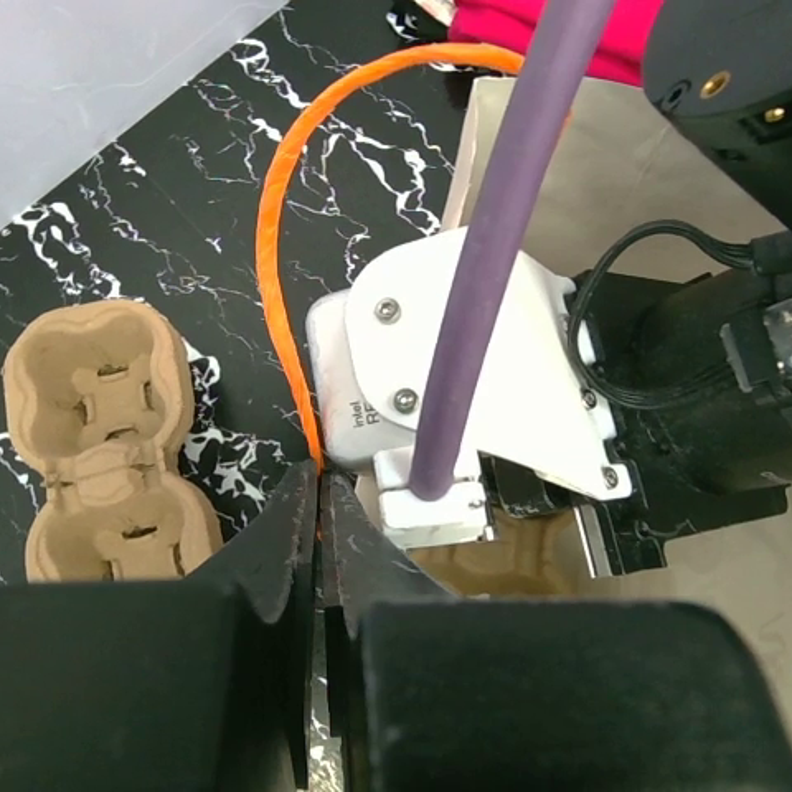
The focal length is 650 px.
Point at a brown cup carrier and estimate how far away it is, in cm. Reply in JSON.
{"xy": [96, 375], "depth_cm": 42.6}
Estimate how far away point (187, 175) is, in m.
0.495
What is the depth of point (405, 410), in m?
0.128
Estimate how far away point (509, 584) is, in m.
0.367
